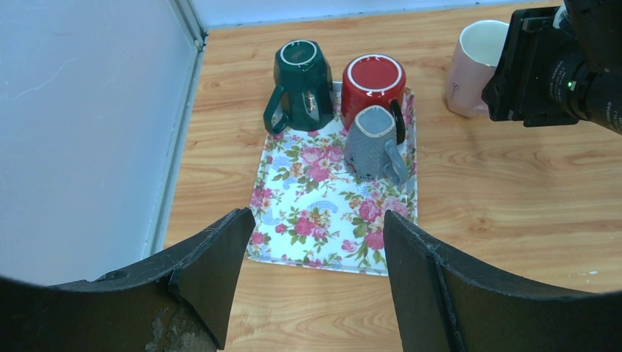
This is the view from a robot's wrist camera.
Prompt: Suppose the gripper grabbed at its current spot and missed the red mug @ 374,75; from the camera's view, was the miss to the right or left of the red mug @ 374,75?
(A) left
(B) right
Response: A

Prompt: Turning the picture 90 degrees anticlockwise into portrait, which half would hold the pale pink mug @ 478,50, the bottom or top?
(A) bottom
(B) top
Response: B

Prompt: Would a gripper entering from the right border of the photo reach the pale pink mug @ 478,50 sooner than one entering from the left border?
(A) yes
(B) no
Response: A

